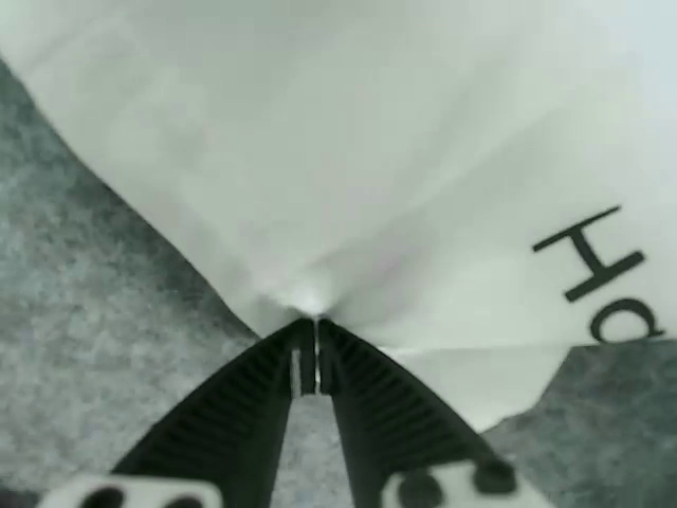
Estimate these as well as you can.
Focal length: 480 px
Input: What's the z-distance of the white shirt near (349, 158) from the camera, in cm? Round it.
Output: 10 cm.
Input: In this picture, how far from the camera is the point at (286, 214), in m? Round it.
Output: 0.10 m.
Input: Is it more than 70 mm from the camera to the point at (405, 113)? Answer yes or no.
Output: Yes.
